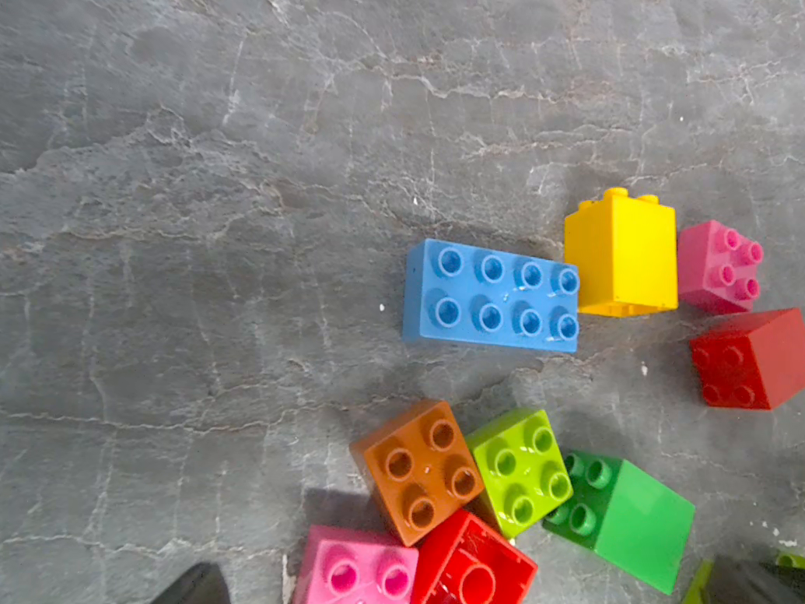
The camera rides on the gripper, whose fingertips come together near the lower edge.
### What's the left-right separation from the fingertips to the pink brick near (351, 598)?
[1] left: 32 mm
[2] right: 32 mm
[1] left: 32 mm

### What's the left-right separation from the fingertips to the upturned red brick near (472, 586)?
right: 3 mm

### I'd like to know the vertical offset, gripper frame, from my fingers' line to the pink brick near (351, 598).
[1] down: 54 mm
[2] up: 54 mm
[1] down: 54 mm

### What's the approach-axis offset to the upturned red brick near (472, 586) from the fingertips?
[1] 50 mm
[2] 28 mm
[1] 50 mm

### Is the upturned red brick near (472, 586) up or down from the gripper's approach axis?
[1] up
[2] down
[2] down

